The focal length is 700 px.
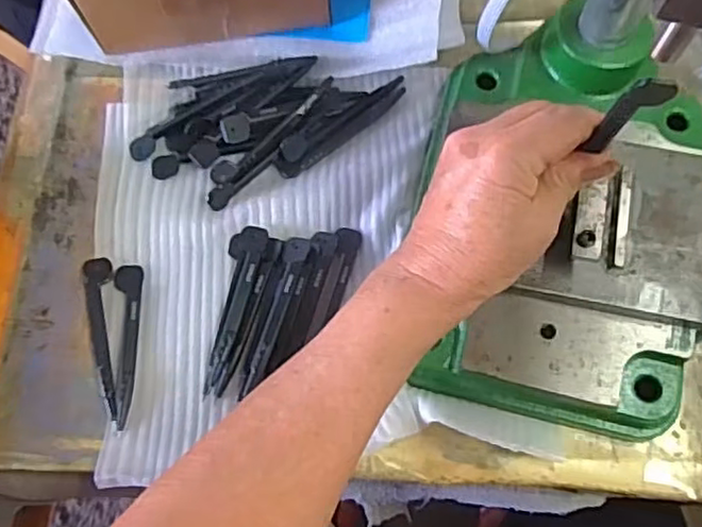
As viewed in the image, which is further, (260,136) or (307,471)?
(260,136)

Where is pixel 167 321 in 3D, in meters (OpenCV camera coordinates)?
(-0.108, 0.034, 0.415)

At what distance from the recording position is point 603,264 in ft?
1.227

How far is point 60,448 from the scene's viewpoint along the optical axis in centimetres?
39.4

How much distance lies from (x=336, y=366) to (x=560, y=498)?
175mm

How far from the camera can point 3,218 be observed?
0.445 m

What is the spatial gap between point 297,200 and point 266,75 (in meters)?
0.086

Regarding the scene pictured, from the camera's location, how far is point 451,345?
1.275 feet

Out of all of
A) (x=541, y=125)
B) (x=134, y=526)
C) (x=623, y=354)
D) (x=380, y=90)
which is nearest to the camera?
(x=134, y=526)

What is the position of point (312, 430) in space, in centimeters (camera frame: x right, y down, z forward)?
(-1.6, 6.9, 28.8)

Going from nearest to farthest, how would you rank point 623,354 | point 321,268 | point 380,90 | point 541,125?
point 541,125, point 623,354, point 321,268, point 380,90

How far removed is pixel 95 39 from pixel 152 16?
0.145 ft

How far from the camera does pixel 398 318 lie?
30.4 centimetres

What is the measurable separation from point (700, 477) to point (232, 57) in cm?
38.1

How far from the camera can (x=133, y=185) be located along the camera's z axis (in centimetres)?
44.7

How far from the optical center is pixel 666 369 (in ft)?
1.251

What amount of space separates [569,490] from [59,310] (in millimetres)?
311

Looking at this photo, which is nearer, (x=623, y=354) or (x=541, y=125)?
(x=541, y=125)

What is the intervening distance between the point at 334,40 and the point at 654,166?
215 millimetres

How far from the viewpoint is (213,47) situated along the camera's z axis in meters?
0.471

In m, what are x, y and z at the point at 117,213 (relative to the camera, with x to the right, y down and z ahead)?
(-0.146, -0.032, 0.439)

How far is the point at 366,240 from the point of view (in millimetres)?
430

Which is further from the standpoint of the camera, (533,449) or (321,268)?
(321,268)
